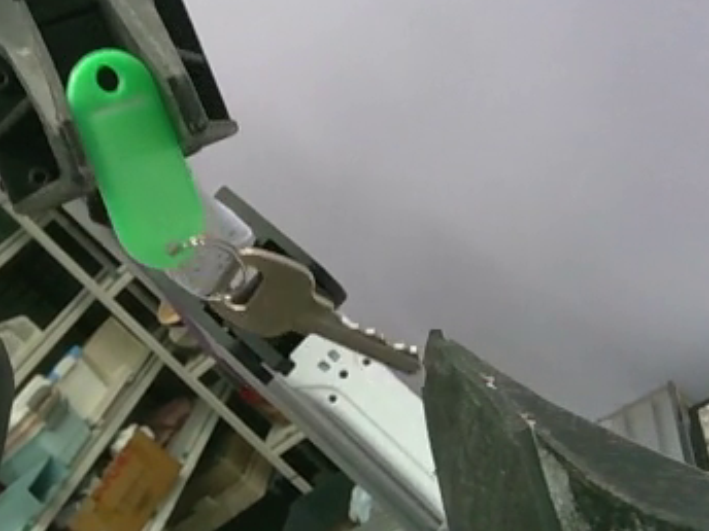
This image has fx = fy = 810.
i need the depth for the point at (606, 280)
Measure in m. Roughly 0.77 metres.
Distance, the point at (42, 231) to the point at (75, 379)? Measure in m. Roughly 0.53 metres.
When you look at this photo, can you tell me which of the two, the point at (464, 202) or the point at (42, 231), is positioned farther away from the camera that took it? The point at (42, 231).
Estimate depth: the point at (75, 379). Measure in m. Roughly 2.58 metres.
quick check: the point at (97, 60) or the point at (215, 464) closer to cam? The point at (97, 60).
Give me the depth of the point at (266, 433). Measure in m. Roughly 2.92 metres.
In the actual world, the point at (97, 60) is how far from the point at (464, 202)? Measure in m. Roughly 0.61 metres.
Judging from the image, how far is the point at (606, 280) from the point at (266, 433)? Measure in m. Roughly 2.30 metres.
